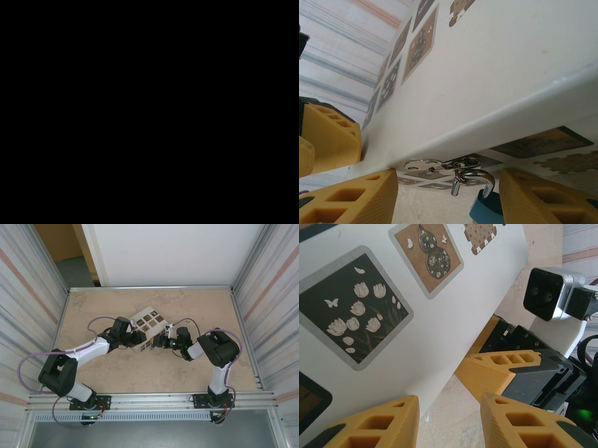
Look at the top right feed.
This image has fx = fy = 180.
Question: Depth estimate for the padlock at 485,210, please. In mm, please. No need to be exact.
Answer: 102

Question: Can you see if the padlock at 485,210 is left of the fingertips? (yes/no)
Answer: no

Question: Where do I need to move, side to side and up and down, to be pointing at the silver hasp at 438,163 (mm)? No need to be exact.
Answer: left 4 / up 13

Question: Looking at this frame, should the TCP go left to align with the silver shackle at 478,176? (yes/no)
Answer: no

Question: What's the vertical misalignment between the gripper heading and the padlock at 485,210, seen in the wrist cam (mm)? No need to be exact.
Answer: down 23

